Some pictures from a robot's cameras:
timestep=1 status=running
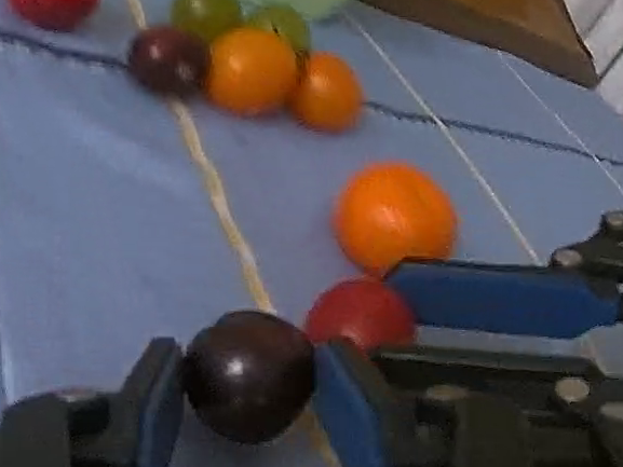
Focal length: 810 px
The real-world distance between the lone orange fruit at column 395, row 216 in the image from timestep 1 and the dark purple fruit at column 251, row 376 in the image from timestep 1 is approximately 10 centimetres.
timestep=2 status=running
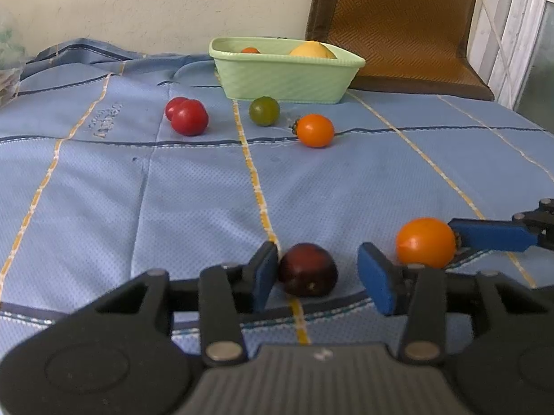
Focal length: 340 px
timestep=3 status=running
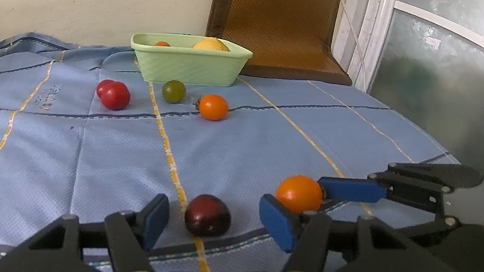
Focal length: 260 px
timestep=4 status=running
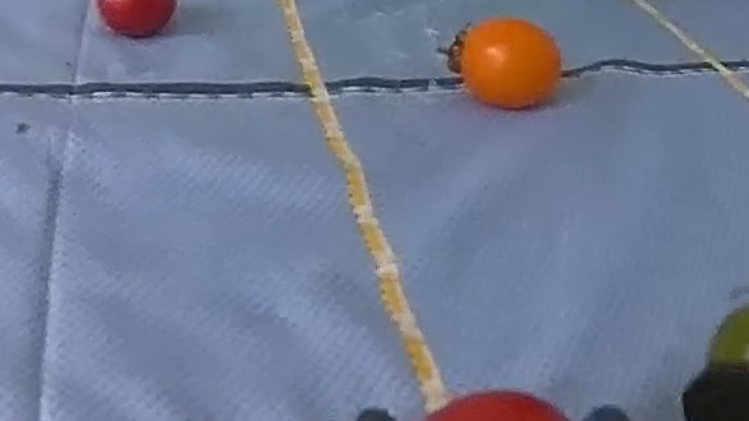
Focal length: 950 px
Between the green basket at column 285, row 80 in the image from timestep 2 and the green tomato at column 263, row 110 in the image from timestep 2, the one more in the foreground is the green tomato.
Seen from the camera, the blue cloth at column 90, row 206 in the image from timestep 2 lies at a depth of 17 centimetres.
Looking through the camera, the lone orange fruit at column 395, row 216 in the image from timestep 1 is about 24 centimetres away.
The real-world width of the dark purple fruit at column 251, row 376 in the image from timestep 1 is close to 3 centimetres.
